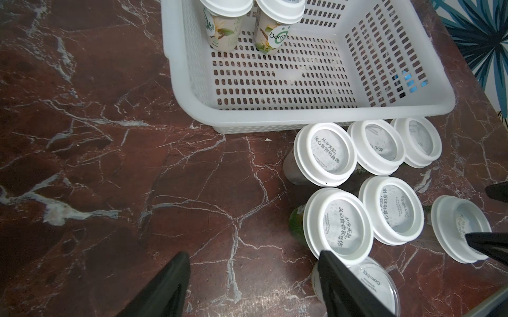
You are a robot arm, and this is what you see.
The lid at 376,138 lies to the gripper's right.
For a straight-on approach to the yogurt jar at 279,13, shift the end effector three centimetres right and fourteen centimetres up.
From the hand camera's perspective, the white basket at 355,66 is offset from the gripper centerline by eight centimetres up.
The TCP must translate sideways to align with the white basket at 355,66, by twenty centimetres right.
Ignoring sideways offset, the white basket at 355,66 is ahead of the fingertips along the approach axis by thirty-two centimetres.
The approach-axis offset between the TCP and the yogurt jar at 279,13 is twenty-three centimetres.
